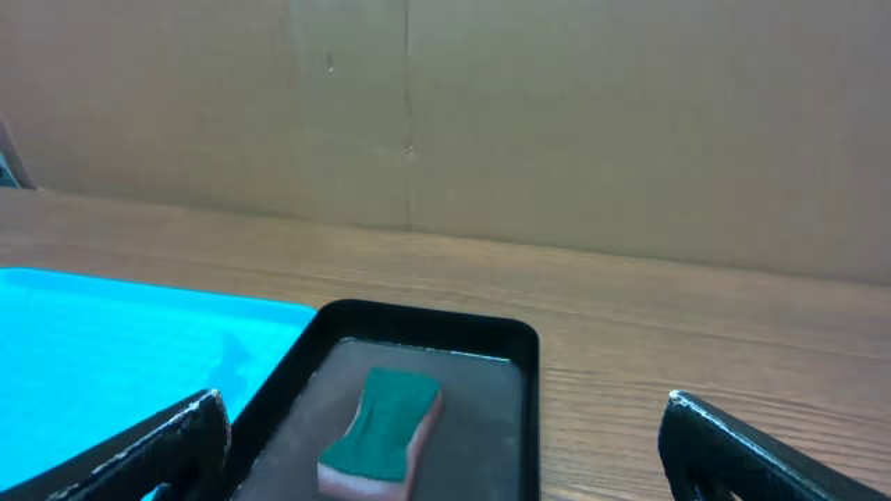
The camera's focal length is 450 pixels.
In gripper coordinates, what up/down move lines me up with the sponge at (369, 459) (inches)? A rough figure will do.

6 inches down

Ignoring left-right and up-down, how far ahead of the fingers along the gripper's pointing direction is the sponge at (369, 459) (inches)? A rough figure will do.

5 inches

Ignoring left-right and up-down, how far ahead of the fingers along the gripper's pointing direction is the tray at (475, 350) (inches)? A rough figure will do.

10 inches

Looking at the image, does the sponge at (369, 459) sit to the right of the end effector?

no

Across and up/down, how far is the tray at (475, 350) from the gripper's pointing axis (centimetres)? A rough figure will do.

3 centimetres to the right, then 17 centimetres down

